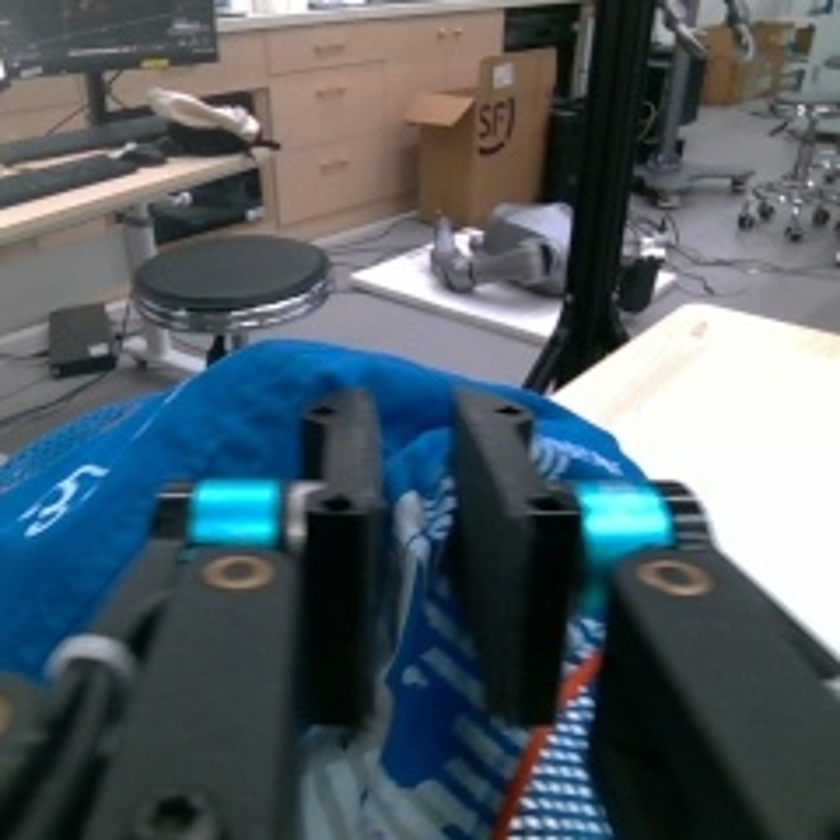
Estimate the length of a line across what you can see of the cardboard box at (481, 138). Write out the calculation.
Physical span ≈ 52.1 cm
Endpoints: (421, 138), (544, 138)
Span in the image = 544 − 421 = 123 px
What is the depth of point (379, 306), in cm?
246.5
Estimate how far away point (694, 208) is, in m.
3.28
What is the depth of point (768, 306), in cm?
236.6
